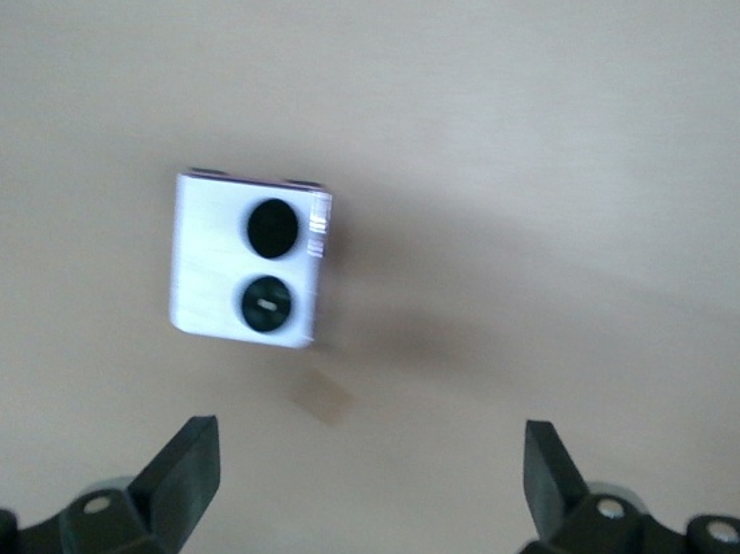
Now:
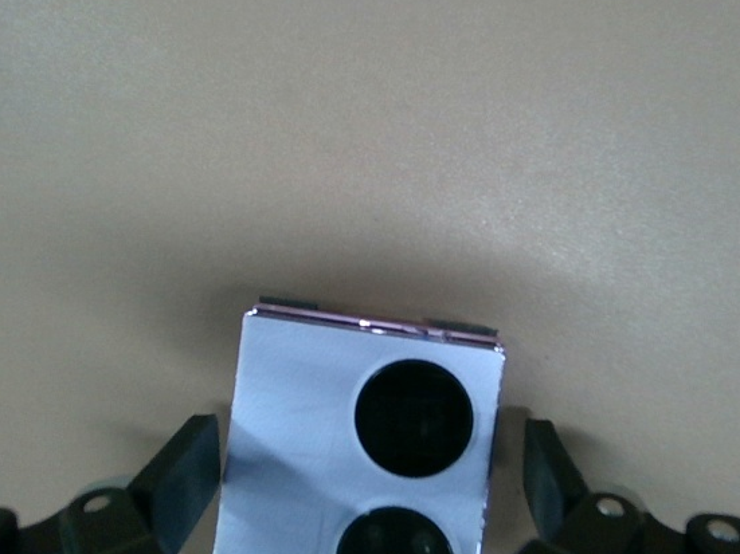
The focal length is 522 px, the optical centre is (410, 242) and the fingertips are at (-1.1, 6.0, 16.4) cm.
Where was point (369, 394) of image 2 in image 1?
[245, 218]
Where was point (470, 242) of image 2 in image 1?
[311, 135]
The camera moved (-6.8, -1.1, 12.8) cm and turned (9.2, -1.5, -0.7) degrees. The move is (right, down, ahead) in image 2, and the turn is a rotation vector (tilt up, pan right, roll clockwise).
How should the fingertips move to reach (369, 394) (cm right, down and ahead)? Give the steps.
Same point in image 1: (245, 218)
Lens distortion: small
Corrected for the turn = (245, 218) rotated by (-9.2, 1.5, 0.7) degrees = (259, 300)
Shift in x = 259 - 369 = -110 px
Pixels from centre = 259 - 410 = -151 px
Depth = (focal length * move right - pixels from centre * move ahead) / shift = (522 * (-6.8) - (-151) * 12.8) / (-110) = (-3549.6 - (-1932.8)) / (-110) = -1616.8 / (-110) = 14.7 cm
Right of the camera = (x - centre x) * depth / focal length = (369 - 410) * 14.7 / 522 = -1.2 cm
Down from the camera = (y - centre y) * depth / focal length = (394 - 242) * 14.7 / 522 = 4.3 cm
From the fingertips = (right, down, depth) - fingertips = (-1.2, 4.3, 14.7) - (-1.1, 6.0, 16.4) = (-0.1, -1.7, -1.7) cm
If I closed now, would that point be between the fingertips? no
